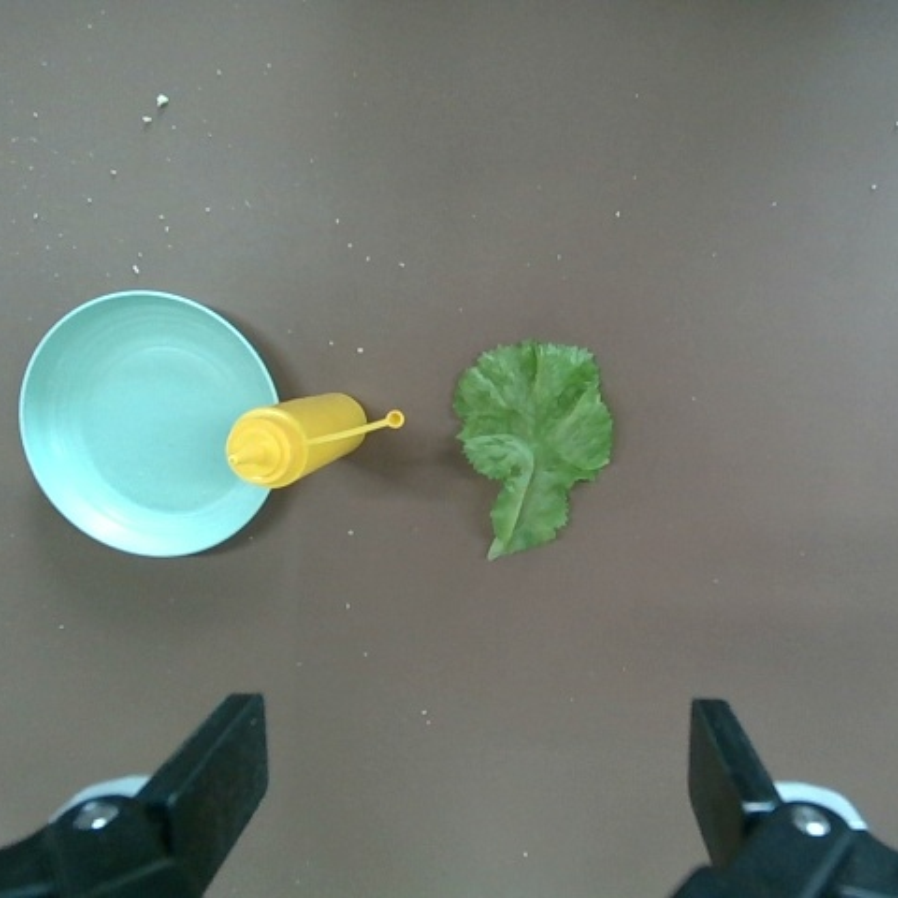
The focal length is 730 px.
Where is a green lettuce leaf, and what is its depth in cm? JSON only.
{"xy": [530, 406], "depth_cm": 54.2}
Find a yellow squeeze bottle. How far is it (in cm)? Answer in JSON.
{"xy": [285, 440], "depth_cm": 40.5}
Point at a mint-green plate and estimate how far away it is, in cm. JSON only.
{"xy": [139, 384], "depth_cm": 54.9}
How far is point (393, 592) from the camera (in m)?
0.57
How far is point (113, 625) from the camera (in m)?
0.58
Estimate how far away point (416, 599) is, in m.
0.58
